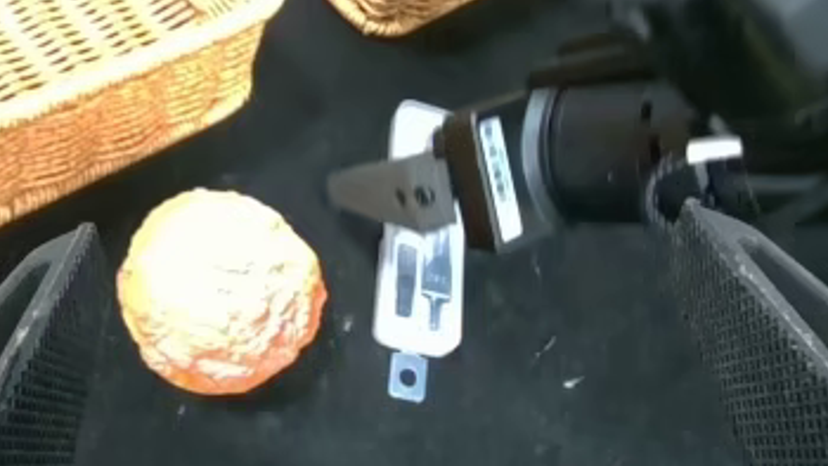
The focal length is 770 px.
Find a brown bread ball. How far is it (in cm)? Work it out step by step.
Pixel: (223, 285)
Opposite edges: (144, 219), (288, 363)
Span in pixels = sqrt((288 - 144)**2 + (363 - 219)**2) = 204 px
Actual span ~ 7.3 cm
Depth = focal length * actual span / span in pixels = 770 * 7.3 / 204 = 27.6 cm
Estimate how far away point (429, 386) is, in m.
0.316
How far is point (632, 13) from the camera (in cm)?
17.7
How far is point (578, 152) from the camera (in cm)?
25.4
